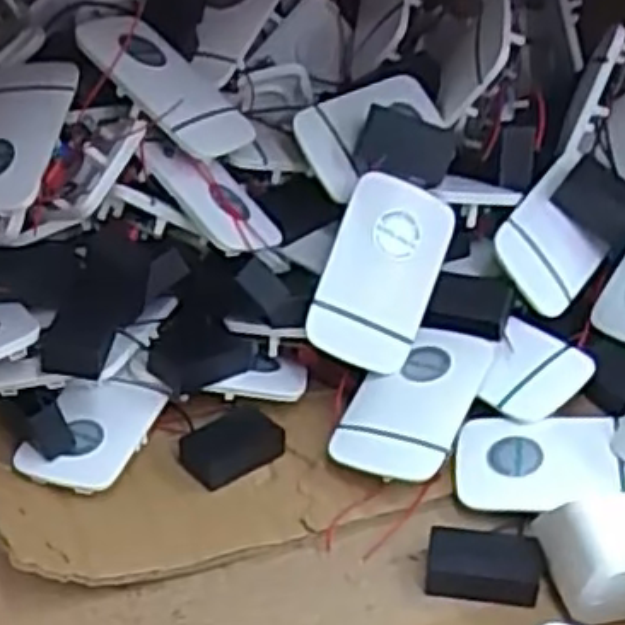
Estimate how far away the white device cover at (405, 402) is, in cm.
50.5
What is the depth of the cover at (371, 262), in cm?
50.9
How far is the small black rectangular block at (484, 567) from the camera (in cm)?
44.8
